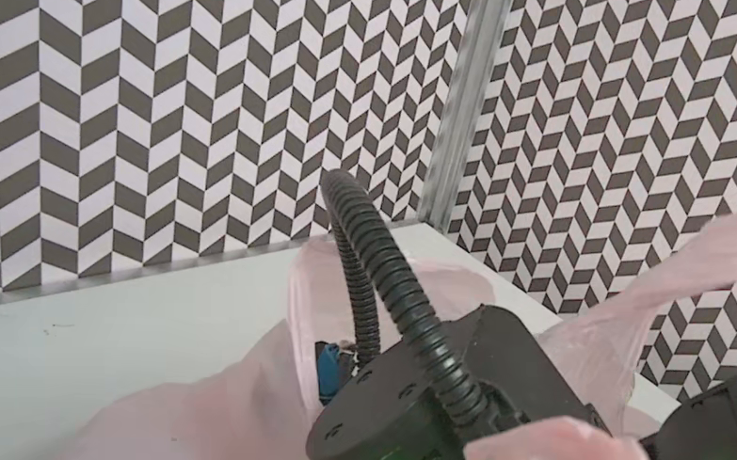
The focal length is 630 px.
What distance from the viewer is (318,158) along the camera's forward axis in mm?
673

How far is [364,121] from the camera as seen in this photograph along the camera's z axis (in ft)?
2.266

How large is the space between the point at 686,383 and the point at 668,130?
10.45 inches

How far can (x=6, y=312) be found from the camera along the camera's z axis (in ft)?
1.599

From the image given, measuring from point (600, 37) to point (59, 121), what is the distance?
0.494m

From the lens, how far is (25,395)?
0.432 m

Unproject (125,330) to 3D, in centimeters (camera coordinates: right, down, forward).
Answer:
(-16.5, 7.0, 50.3)

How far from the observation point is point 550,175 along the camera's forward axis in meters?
0.718

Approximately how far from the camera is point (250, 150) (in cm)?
61.5

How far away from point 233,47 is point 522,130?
337mm

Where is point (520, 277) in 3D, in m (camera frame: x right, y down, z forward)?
(0.197, 0.059, 0.771)

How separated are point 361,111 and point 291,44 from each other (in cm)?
11.3

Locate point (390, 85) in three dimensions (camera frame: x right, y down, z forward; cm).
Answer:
(3.2, -14.2, 69.3)

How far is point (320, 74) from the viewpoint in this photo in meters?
0.627

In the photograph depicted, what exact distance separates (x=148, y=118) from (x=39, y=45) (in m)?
0.085

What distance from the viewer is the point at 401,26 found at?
0.668 meters

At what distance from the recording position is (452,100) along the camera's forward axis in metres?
0.761

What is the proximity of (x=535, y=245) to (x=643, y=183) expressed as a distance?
6.15 inches
